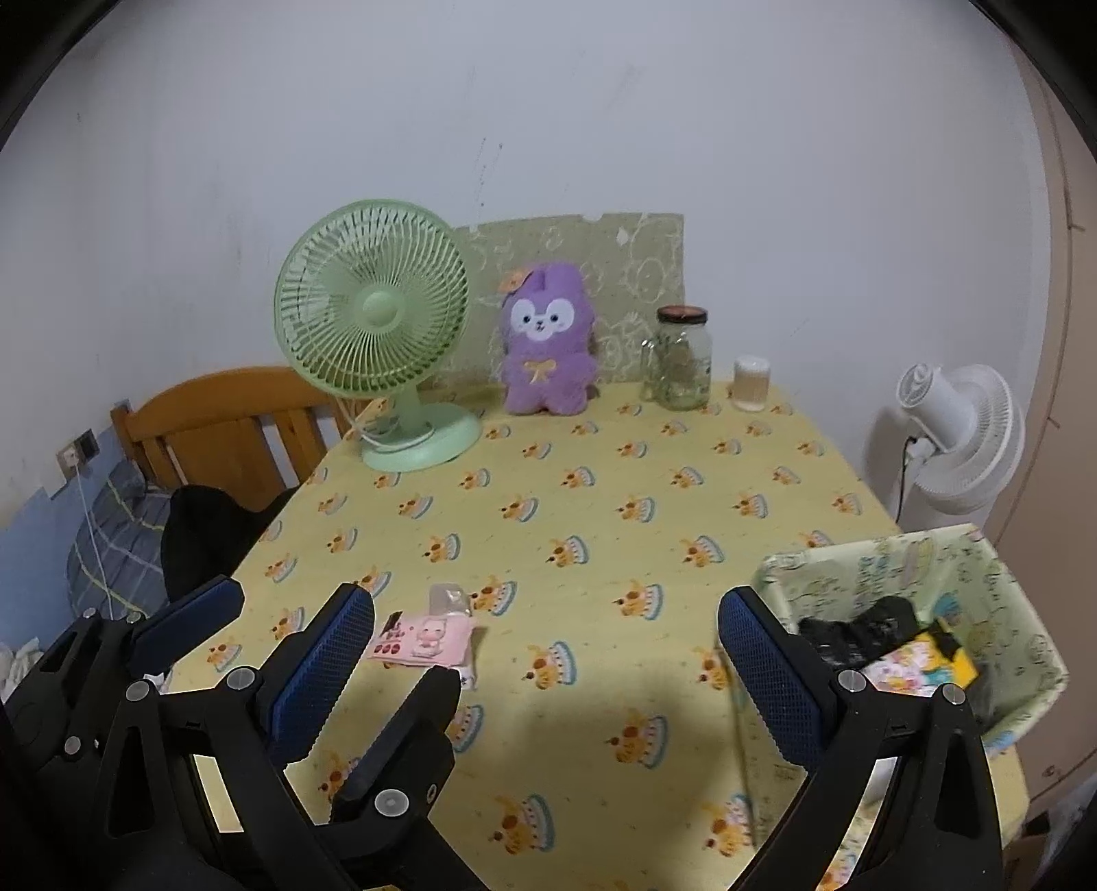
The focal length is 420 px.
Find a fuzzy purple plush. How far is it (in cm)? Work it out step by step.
Position in the image: (550, 366)
Edge pixels: (504, 339), (589, 338)
Size in pixels = √((589 − 504)² + (339 − 338)²) = 85 px
Real size ≈ 12.0 cm
Distance from the camera = focal length × real size / size in pixels = 420 × 12.0 / 85 = 59.3 cm
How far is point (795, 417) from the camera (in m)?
0.531
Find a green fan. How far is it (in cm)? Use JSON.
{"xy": [371, 295], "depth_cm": 35.4}
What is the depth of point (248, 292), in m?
0.608
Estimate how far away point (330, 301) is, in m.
0.353
